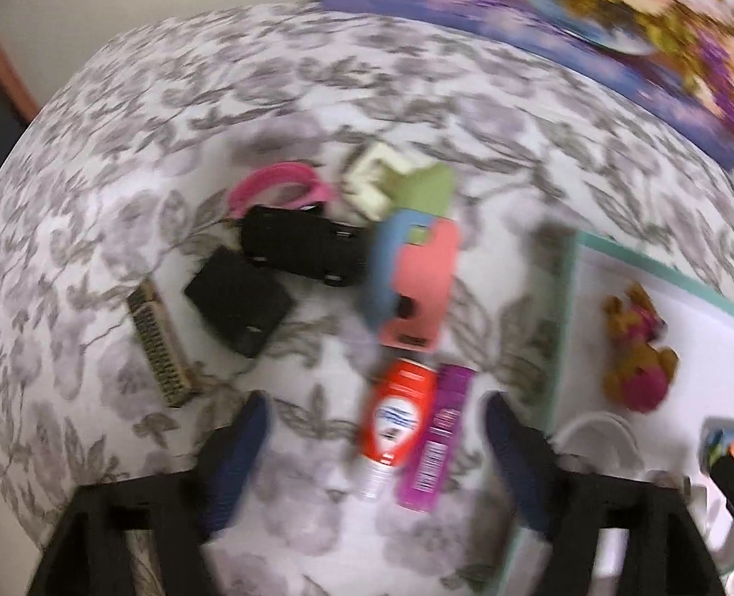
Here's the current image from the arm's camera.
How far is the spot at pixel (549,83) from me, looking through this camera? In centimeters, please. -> 26.2 centimeters
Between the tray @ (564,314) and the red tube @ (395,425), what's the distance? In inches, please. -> 4.2 inches
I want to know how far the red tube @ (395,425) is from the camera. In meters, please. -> 0.155 meters
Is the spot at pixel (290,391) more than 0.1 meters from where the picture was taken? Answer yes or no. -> yes
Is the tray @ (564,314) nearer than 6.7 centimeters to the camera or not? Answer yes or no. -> no
